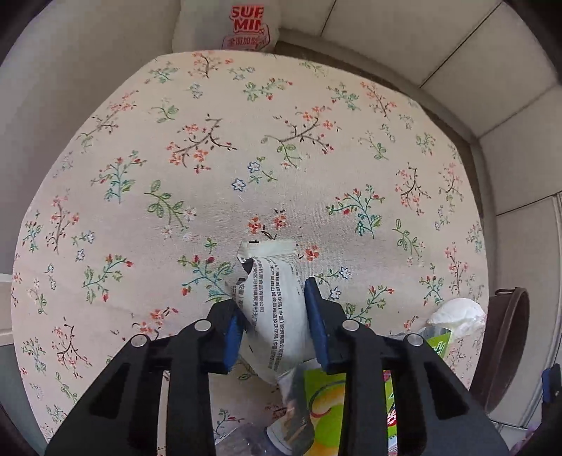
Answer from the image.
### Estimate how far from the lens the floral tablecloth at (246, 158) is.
Approximately 15.6 centimetres.

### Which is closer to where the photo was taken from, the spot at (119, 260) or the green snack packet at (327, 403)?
The green snack packet at (327, 403) is closer to the camera.

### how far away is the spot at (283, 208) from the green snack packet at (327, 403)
12.9 centimetres

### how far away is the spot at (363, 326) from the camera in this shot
It's about 7.6 centimetres away.

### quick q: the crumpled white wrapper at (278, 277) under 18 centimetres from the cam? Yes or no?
Yes

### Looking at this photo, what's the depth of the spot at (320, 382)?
Approximately 8.6 centimetres.

